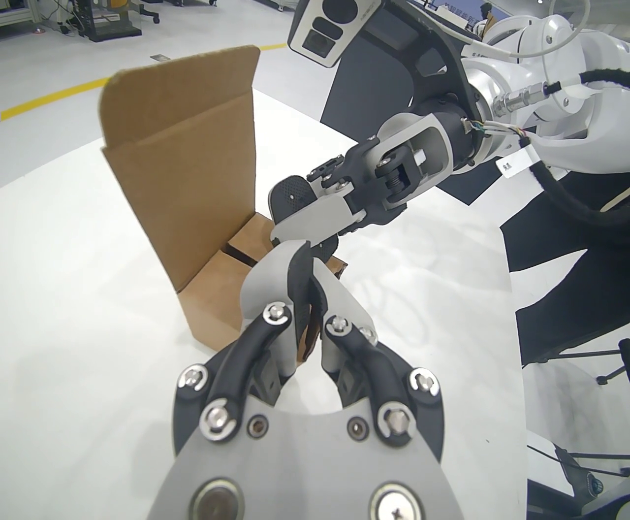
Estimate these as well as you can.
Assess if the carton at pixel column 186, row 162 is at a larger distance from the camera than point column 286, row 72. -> no
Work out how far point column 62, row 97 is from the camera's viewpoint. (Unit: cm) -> around 127.1 cm
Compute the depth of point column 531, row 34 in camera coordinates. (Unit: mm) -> around 143 mm
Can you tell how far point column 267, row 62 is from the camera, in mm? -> around 2497 mm
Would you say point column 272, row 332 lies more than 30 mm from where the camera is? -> yes
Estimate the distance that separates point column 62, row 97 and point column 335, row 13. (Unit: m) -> around 2.085 m
